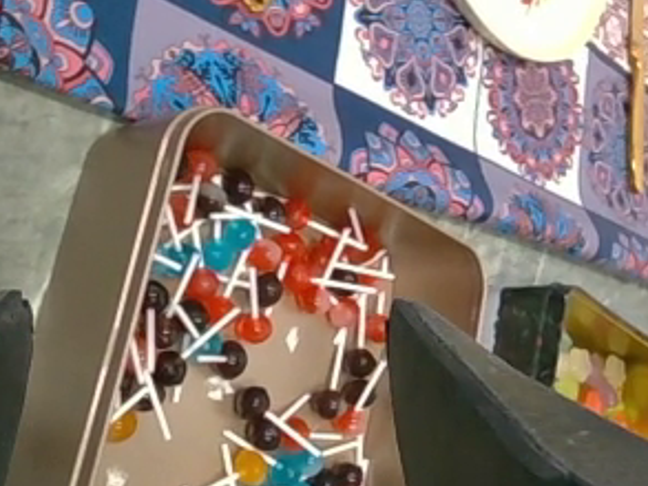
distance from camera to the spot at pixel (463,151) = 0.492 meters
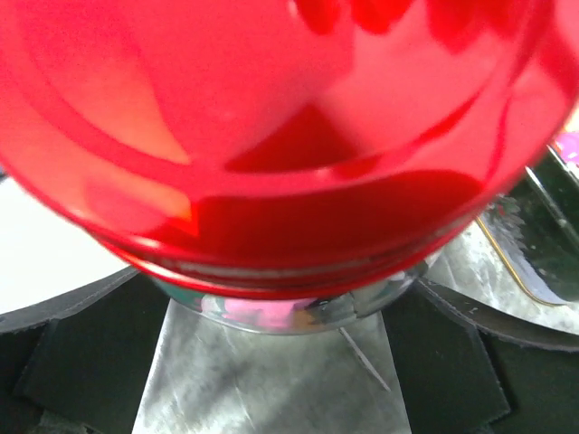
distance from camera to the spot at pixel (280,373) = 0.145 meters
